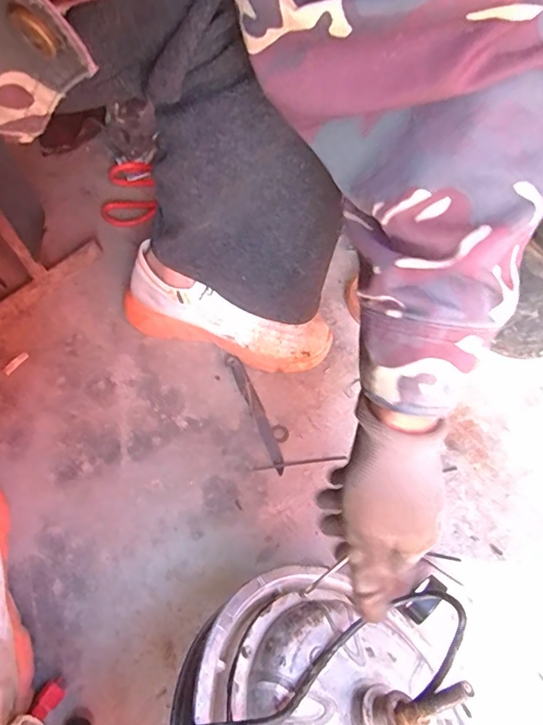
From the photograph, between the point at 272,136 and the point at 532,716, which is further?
the point at 532,716

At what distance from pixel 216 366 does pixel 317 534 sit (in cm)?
24.9

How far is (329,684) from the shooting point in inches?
12.83

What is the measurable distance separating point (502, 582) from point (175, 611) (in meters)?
0.338

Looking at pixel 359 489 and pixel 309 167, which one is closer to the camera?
pixel 359 489

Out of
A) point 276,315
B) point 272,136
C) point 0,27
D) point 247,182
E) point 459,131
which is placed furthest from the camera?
point 276,315

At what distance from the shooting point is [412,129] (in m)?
0.285

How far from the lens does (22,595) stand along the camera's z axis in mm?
480

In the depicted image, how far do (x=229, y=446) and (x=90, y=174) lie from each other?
543 millimetres

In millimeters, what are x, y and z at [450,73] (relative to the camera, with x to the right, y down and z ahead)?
(83, -134, 247)

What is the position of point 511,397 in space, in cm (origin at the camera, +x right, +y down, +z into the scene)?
(29.8, 4.6, 61.9)

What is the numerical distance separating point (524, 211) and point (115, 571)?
0.479 meters

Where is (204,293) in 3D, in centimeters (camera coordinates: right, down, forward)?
(-7.8, -7.8, 57.3)

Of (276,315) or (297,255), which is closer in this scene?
(297,255)

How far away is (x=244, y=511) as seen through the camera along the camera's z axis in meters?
0.533

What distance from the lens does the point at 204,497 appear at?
0.539m

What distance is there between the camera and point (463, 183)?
274mm

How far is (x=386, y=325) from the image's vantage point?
0.305m

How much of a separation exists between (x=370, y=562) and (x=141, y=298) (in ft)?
1.434

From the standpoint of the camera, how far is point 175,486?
1.795ft

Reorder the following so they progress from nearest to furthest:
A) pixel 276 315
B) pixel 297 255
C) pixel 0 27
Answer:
pixel 0 27 → pixel 297 255 → pixel 276 315

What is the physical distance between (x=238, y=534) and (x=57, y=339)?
366 mm

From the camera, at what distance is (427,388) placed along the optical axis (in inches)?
11.45
